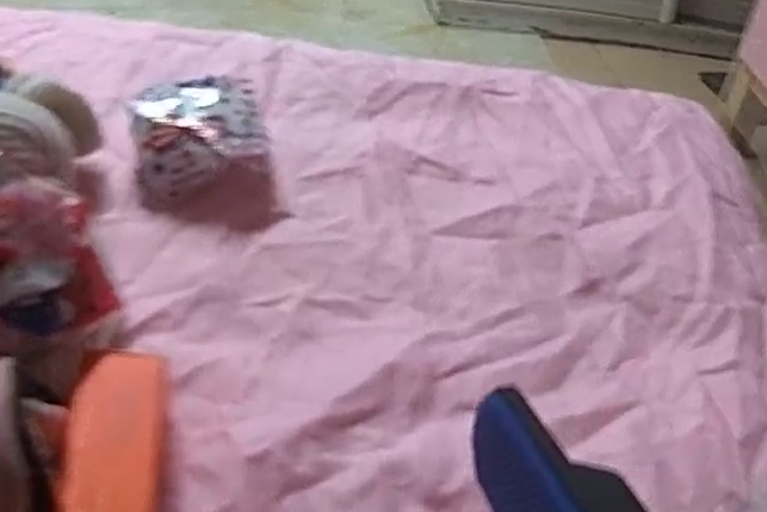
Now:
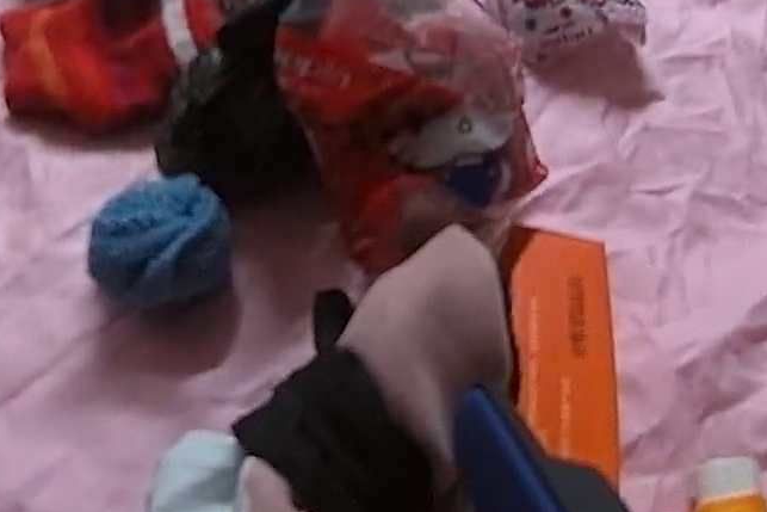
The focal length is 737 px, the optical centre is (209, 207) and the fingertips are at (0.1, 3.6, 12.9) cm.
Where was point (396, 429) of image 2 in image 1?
out of view
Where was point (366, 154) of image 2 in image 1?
out of view
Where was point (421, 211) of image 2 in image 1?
out of view
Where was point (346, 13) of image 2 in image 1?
out of view
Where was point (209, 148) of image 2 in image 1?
out of view
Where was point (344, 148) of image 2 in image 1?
out of view
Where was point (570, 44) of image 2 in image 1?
[196, 181]
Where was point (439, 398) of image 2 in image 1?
out of view
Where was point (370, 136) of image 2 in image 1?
out of view
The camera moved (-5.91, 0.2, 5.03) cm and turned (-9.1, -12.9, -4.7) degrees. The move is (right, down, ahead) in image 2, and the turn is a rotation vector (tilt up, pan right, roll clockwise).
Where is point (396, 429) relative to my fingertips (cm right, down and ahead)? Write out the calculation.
Same point in image 1: out of view, so can't triangulate
Depth ≈ 11.4 cm
Right of the camera ≈ 3.1 cm
Down from the camera ≈ 3.6 cm
Offset = (right, down, depth) - fingertips = (3.1, 3.6, 11.4) - (0.1, 3.6, 12.9) = (3.0, 0.0, -1.5) cm
If I closed now, would that point be between the fingertips? maybe
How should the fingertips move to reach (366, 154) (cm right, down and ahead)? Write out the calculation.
Same point in image 1: out of view, so can't triangulate
Depth ≈ 14.3 cm
Right of the camera = (x - centre x) · depth / focal length = (366 - 209) · 14.3 / 737 = 3.0 cm
Down from the camera = (y - centre y) · depth / focal length = (154 - 207) · 14.3 / 737 = -1.0 cm
Offset = (right, down, depth) - fingertips = (3.0, -1.0, 14.3) - (0.1, 3.6, 12.9) = (2.9, -4.6, 1.4) cm
If I closed now, would that point be between the fingertips? no
